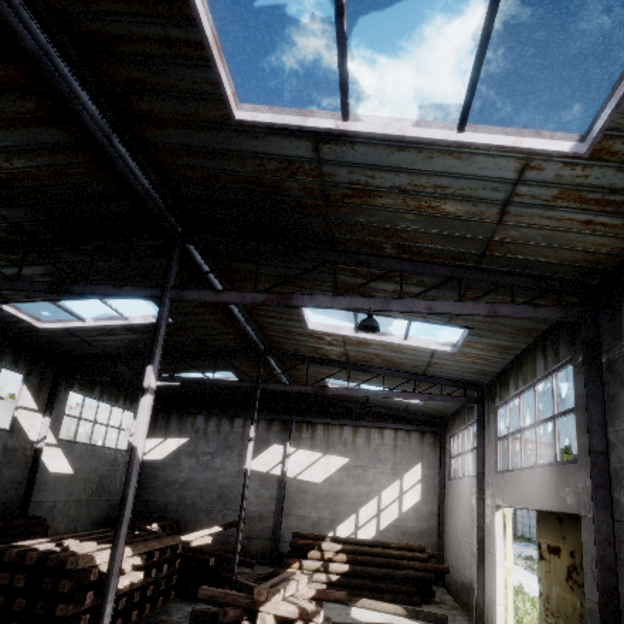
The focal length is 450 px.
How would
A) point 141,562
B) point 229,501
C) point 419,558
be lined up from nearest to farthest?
point 141,562, point 419,558, point 229,501

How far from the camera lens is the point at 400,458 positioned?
73.1 feet

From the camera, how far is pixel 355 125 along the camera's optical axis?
6.08m

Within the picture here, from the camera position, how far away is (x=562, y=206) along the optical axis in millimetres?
6537

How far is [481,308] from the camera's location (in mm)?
8259

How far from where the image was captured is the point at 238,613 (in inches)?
331

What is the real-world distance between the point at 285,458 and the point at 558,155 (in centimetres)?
1991

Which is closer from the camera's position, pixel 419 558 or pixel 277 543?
pixel 419 558

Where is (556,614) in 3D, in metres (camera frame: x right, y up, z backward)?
(5.09, -6.29, -8.63)

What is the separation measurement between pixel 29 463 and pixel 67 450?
2.06 metres

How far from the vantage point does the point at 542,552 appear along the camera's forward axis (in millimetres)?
9674

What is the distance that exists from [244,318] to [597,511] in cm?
1029

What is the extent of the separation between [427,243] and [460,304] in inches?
50.4

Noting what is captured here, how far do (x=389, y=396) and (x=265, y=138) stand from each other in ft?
36.5

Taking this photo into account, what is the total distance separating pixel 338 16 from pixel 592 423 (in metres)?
6.92

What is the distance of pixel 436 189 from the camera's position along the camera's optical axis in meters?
6.79

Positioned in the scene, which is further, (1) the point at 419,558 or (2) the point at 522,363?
(1) the point at 419,558

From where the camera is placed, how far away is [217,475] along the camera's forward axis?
2298cm

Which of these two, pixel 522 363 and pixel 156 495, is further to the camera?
pixel 156 495

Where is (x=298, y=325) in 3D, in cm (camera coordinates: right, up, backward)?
(-39, -46, -1367)

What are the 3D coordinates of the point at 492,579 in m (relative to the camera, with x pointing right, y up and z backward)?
(5.33, -7.87, -12.40)

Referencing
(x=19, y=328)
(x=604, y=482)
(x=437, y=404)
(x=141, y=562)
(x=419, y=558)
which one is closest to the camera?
(x=604, y=482)

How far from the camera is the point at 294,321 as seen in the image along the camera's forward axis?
527 inches
